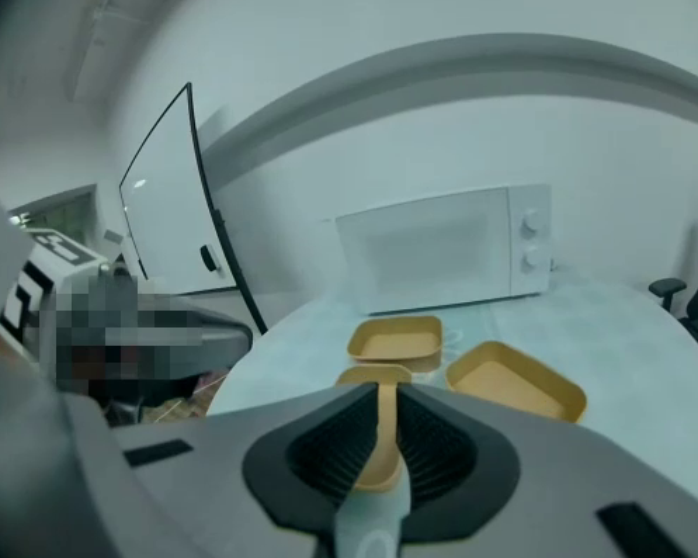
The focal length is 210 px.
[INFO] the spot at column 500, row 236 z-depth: 348 mm
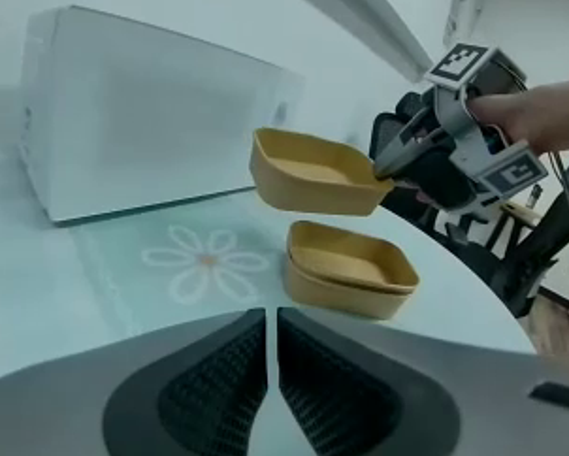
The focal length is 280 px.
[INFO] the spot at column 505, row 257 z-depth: 1075 mm
